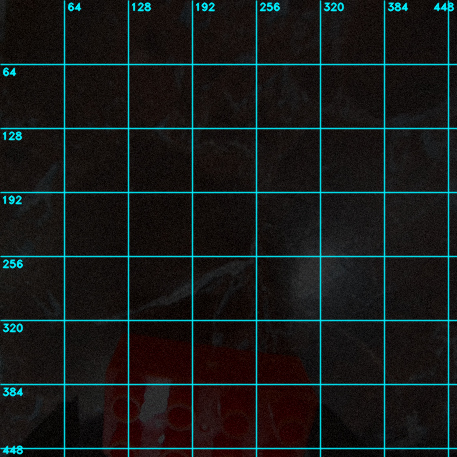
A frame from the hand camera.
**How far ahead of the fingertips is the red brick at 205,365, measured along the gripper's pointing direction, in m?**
Roughly 0.006 m.

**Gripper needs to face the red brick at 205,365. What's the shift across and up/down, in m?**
Right by 0.007 m; up by 0.014 m.

